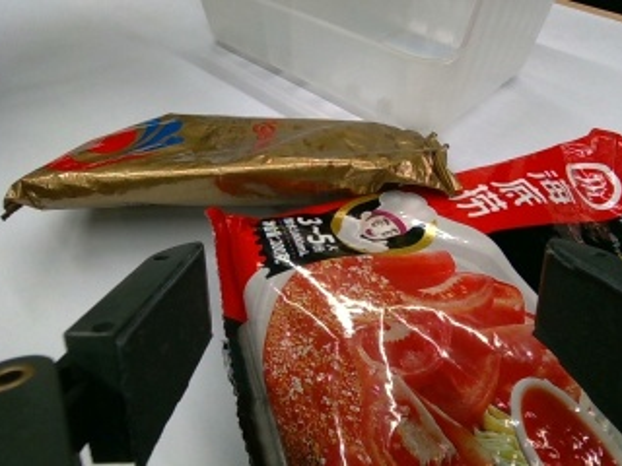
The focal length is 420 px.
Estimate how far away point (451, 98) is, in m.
0.229
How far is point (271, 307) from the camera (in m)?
0.133
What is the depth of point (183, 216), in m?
0.214
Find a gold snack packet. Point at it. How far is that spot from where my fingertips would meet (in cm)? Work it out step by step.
Where the fingertips would meet: pixel (368, 257), depth ≈ 11.2 cm
Gold snack packet: pixel (183, 160), depth ≈ 17.5 cm
Forward = object depth − fingertip depth = 17.5 − 11.2 = 6.3 cm
Right of the fingertips ≈ -7.2 cm
Down from the fingertips ≈ -3.7 cm
Total distance = √(forward² + right² + down²) = √(6.3² + (-7.2)² + (-3.7)²) = 10.3 cm
